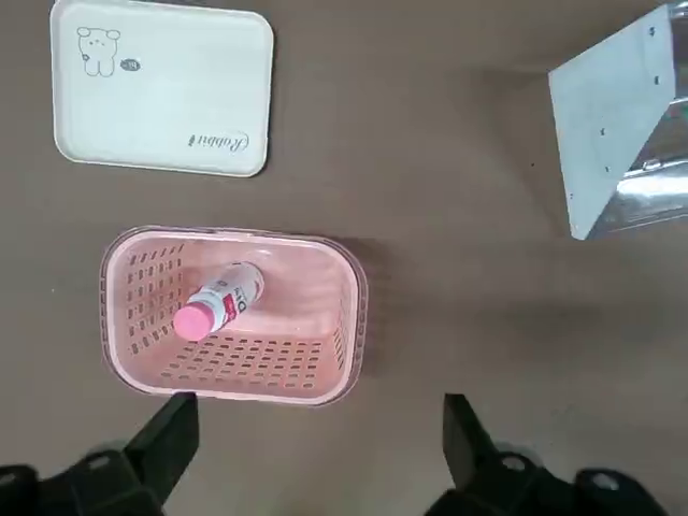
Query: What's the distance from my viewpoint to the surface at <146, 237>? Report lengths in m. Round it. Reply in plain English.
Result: 0.46 m.
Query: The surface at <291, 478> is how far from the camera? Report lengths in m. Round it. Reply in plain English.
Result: 0.69 m from the camera.
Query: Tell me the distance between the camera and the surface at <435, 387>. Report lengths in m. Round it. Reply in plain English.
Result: That's 0.66 m.
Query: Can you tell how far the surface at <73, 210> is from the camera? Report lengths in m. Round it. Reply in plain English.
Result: It's 0.62 m away.
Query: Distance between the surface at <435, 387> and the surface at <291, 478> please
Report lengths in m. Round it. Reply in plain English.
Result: They're about 0.29 m apart.
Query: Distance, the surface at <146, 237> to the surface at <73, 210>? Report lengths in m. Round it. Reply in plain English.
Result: My estimate is 0.26 m.
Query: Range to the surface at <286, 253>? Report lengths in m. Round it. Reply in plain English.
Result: That's 0.63 m.
